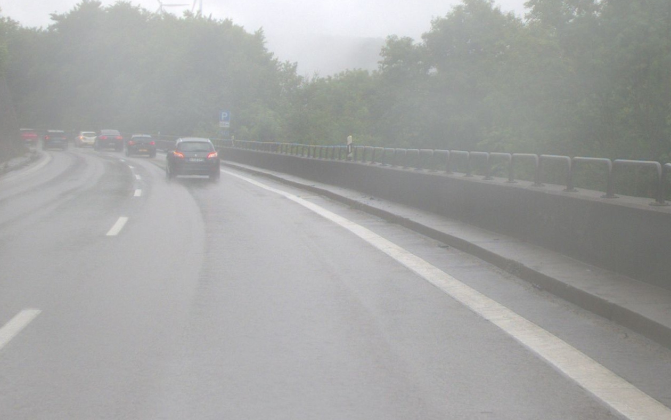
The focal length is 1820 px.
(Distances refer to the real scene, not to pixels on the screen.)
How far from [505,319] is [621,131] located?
45340mm

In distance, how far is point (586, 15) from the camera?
60.6 meters

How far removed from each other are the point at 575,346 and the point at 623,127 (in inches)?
1856

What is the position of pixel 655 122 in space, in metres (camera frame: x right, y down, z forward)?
(12.04, -3.28, 68.68)

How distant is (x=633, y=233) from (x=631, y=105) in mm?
56092

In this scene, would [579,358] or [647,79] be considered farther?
[647,79]

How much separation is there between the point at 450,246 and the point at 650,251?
8176mm

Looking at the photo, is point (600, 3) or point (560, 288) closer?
point (560, 288)

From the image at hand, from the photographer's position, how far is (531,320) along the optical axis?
15.3 metres

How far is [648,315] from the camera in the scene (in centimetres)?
1438

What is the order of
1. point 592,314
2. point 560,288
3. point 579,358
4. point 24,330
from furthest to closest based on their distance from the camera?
point 560,288 → point 592,314 → point 24,330 → point 579,358

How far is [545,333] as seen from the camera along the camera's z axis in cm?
1447

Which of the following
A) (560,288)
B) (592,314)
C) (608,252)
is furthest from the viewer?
(608,252)

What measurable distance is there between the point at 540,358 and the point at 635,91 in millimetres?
55848

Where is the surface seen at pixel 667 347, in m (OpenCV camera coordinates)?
(2.39, 0.98, 13.17)

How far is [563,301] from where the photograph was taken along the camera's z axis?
56.0 ft

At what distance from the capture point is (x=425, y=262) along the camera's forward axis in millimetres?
22237

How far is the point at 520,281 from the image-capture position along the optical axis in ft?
63.1

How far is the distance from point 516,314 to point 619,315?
972mm

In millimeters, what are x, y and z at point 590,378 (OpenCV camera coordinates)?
(1637, 1076, 11760)

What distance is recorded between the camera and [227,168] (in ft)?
206

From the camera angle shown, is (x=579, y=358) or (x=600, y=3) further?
(x=600, y=3)

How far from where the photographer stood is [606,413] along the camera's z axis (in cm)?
1036
